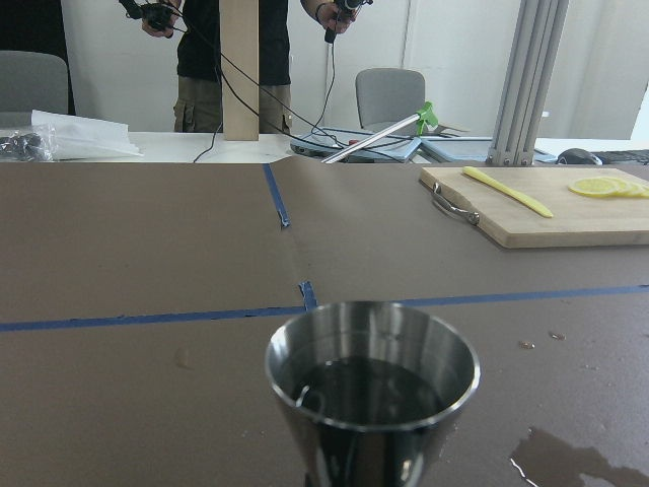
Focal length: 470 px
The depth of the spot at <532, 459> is 9.5 inches.
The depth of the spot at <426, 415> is 7.8 inches.
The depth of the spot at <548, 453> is 9.6 inches.
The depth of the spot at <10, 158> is 34.7 inches.
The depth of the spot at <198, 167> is 26.3 inches.
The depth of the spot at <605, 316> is 14.6 inches.
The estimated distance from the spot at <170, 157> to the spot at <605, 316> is 37.7 inches.
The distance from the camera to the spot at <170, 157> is 42.9 inches.
